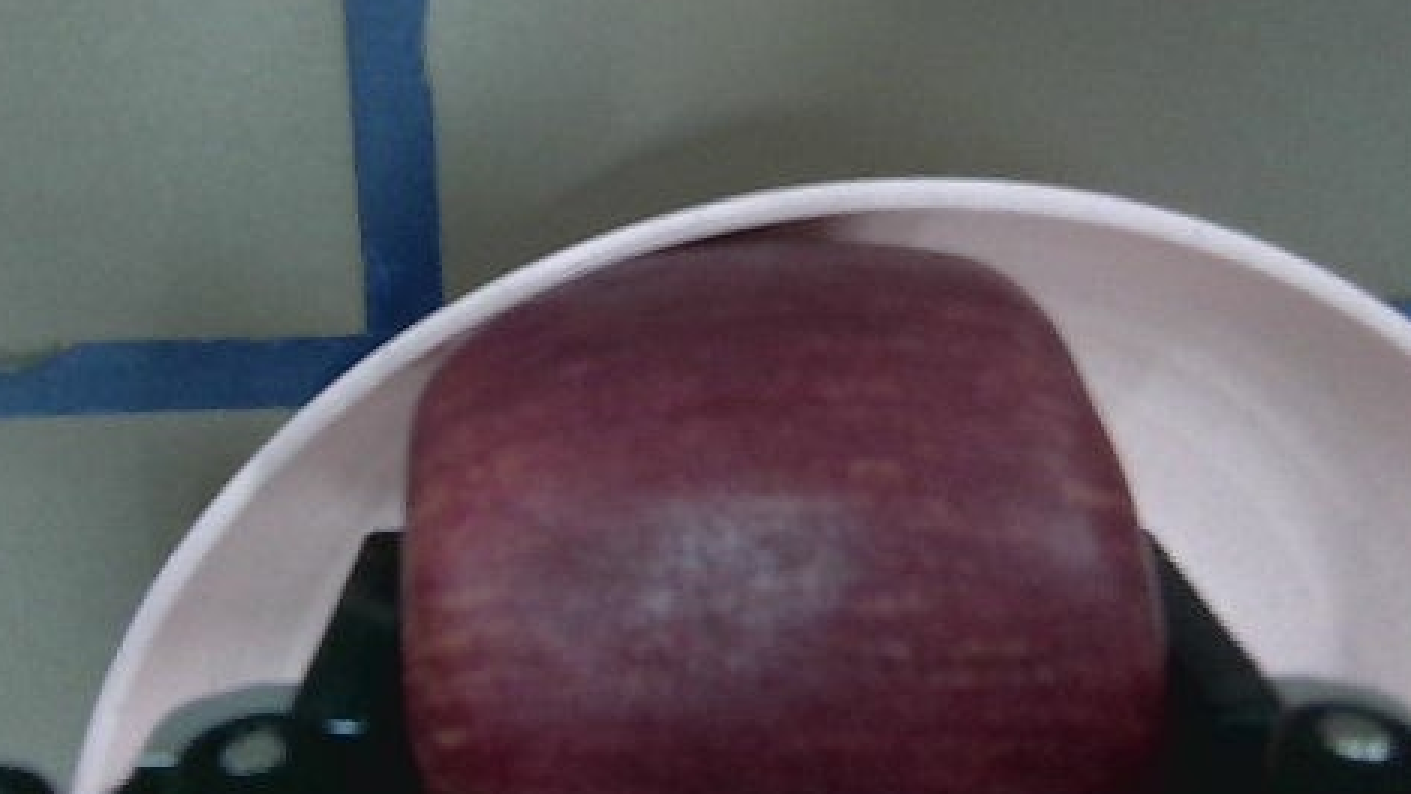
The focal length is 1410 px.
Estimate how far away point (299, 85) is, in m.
0.164
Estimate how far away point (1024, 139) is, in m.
0.171
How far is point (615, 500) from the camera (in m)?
0.118
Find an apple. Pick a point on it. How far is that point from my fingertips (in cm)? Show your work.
Where the fingertips would meet: at (760, 597), depth ≈ 15.9 cm
Apple: at (786, 624), depth ≈ 11.4 cm
Forward = object depth - fingertip depth = 11.4 - 15.9 = -4.5 cm
Right of the fingertips ≈ -0.1 cm
Down from the fingertips ≈ -0.9 cm
Distance = √(forward² + right² + down²) = √((-4.5)² + (-0.1)² + (-0.9)²) = 4.6 cm
